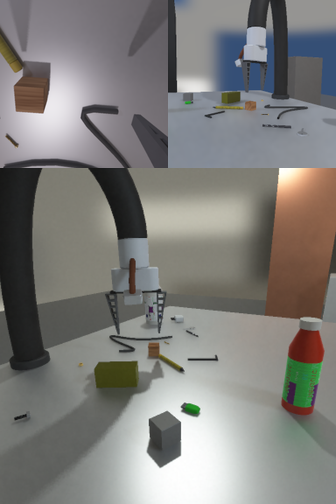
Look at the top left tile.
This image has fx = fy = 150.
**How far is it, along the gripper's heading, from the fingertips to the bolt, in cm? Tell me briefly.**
Looks like 5.9 cm.

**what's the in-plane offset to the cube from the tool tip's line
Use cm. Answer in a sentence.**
Move 3.4 cm left and 0.1 cm up.

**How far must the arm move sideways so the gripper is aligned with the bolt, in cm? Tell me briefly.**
7.4 cm left.

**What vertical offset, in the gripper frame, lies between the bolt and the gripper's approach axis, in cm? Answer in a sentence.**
It's 8.3 cm down.

